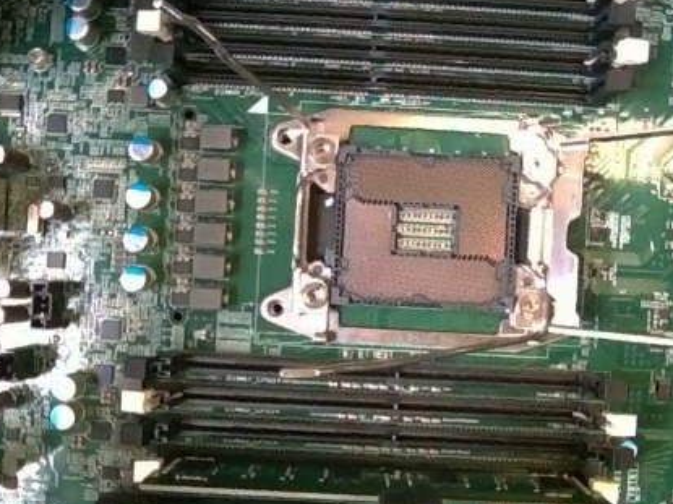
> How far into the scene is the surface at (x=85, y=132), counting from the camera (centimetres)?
approx. 21.5cm
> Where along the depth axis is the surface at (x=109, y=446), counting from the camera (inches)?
approx. 8.3in
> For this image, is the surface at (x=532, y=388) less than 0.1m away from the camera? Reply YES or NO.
NO
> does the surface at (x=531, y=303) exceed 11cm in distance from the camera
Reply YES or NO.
YES
